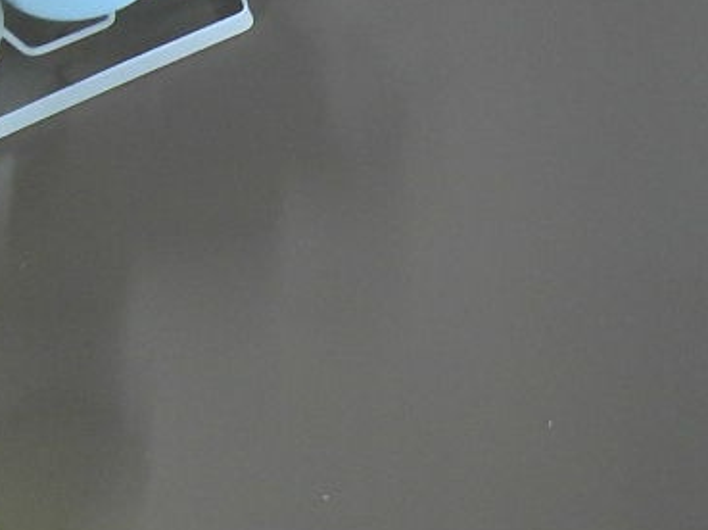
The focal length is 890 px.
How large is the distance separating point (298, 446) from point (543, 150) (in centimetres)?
16.9

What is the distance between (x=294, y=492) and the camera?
1.222ft

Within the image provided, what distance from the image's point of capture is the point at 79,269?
40.2 centimetres

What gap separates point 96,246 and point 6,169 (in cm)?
5.5

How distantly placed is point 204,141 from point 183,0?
67 mm

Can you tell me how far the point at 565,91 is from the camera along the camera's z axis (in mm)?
403

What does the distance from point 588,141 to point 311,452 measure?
18.3 centimetres

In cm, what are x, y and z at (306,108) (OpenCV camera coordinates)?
(-2.1, -7.0, 41.1)

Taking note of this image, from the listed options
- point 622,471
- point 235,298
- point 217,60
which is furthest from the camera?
point 217,60

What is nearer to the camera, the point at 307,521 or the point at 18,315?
the point at 307,521

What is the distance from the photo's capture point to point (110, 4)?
33.2 cm

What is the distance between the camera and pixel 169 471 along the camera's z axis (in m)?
0.379

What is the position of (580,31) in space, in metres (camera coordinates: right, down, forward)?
(0.104, -0.107, 0.409)

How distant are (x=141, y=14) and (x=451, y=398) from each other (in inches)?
8.82

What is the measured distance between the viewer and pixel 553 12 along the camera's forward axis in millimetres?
412

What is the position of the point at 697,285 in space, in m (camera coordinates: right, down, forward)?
(0.149, 0.008, 0.378)

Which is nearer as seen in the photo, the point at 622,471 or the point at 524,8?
the point at 622,471

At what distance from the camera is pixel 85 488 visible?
380mm

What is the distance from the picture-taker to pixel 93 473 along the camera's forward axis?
0.381m

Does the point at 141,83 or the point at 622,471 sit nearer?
the point at 622,471

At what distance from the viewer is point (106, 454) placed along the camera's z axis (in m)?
0.383

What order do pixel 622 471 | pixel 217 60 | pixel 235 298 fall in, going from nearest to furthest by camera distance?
pixel 622 471 < pixel 235 298 < pixel 217 60
